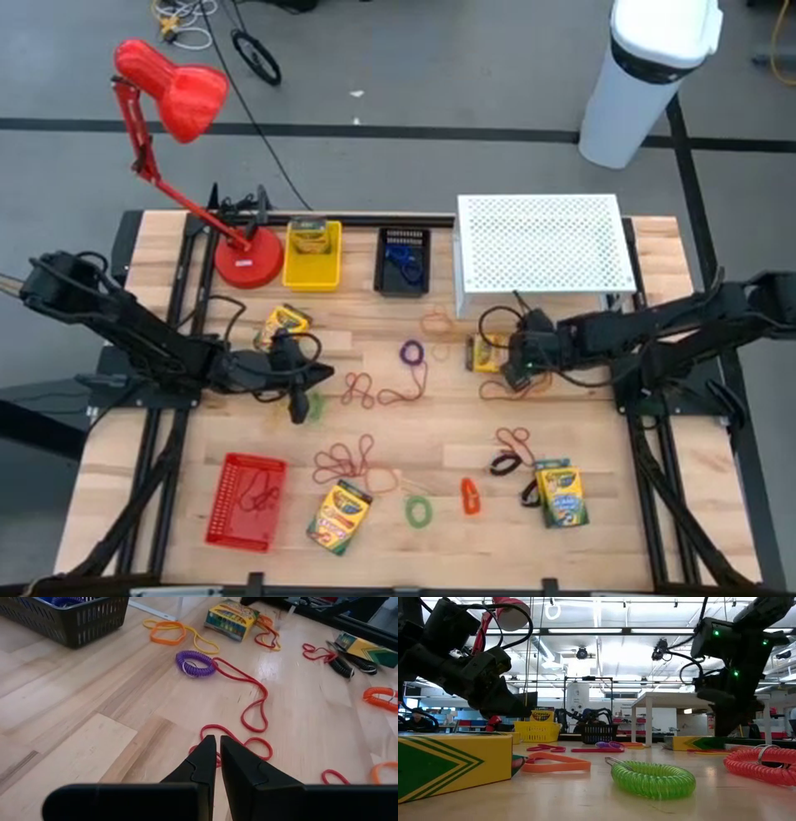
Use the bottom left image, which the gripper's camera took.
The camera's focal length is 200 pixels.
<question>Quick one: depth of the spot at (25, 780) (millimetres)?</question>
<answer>131 millimetres</answer>
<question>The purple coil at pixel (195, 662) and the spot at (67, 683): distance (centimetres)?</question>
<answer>14.9 centimetres</answer>
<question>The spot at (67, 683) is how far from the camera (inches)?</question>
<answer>7.7 inches</answer>
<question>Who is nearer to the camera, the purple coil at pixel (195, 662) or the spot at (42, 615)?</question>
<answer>the spot at (42, 615)</answer>
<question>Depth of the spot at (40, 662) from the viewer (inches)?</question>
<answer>8.1 inches</answer>
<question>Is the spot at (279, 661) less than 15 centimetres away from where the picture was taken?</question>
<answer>no</answer>
